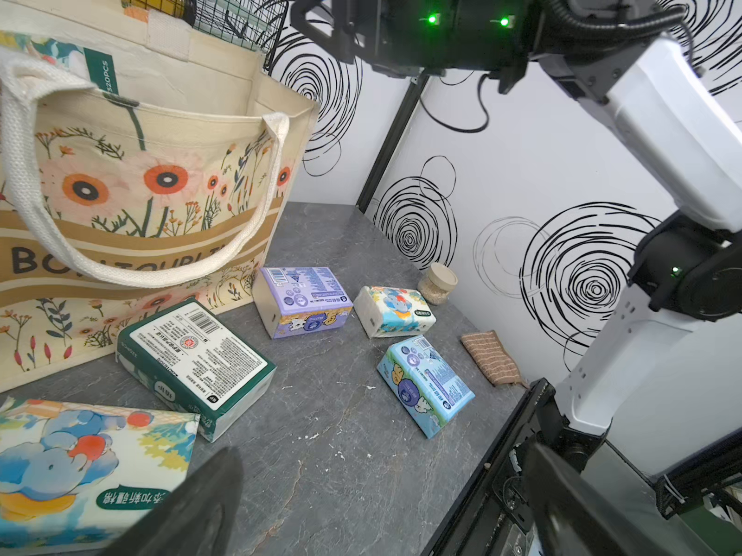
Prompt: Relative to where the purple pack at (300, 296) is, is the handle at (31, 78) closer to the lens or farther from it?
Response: closer

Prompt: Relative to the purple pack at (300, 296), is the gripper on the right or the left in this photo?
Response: right

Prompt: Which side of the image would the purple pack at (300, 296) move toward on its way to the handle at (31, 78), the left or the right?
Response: left

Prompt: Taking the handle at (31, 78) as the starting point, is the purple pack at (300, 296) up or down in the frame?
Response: down

